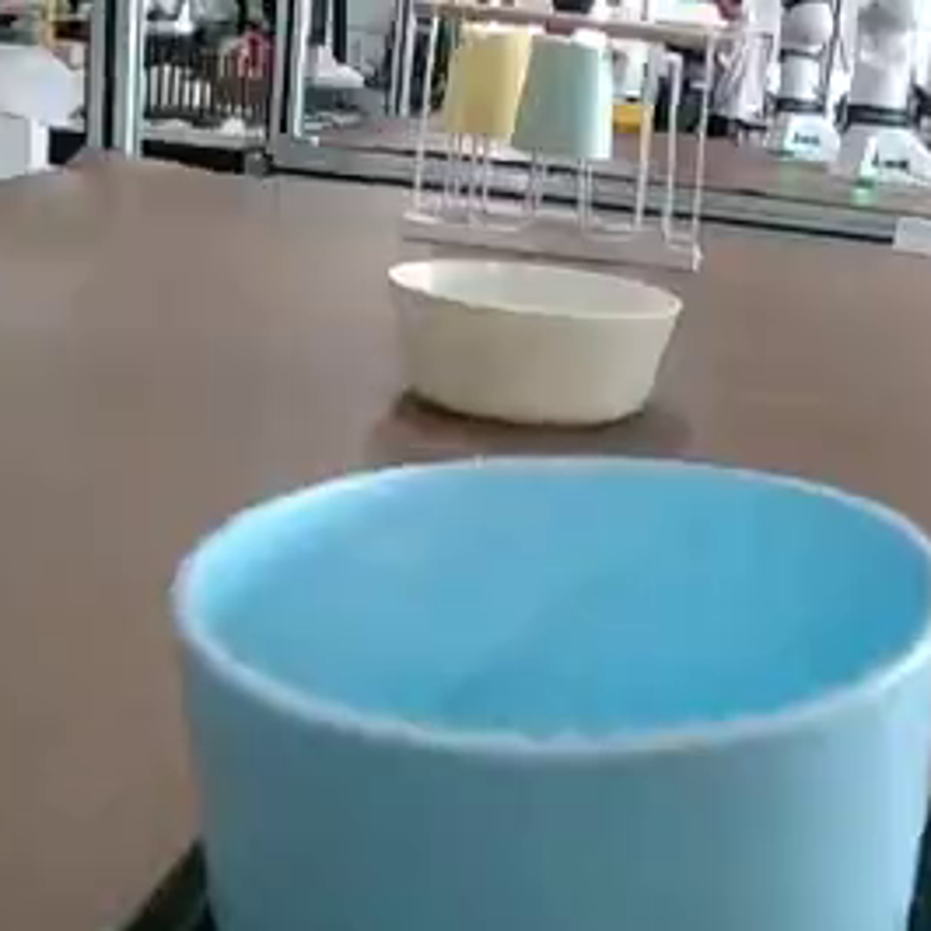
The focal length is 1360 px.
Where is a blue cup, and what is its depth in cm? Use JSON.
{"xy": [554, 915], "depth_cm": 9.8}
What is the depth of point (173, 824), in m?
0.227
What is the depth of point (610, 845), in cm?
9.7
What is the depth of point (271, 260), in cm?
82.4
